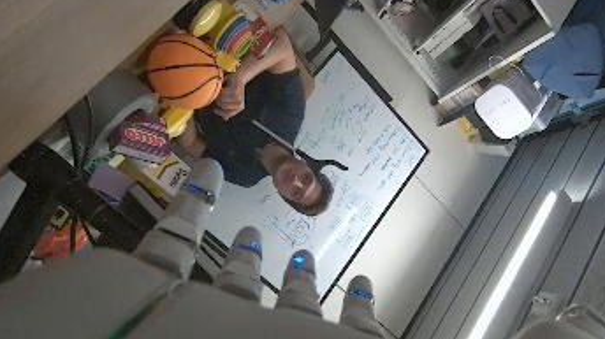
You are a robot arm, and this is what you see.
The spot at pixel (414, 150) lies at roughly 7 feet from the camera.
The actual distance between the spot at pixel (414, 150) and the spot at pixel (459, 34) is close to 2 feet.
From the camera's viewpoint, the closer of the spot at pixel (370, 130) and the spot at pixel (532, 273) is the spot at pixel (532, 273).
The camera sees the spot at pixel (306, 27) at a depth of 7 feet.
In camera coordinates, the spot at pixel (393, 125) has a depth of 7 feet.
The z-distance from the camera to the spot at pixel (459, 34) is 7 feet.
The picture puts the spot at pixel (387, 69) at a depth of 8 feet.
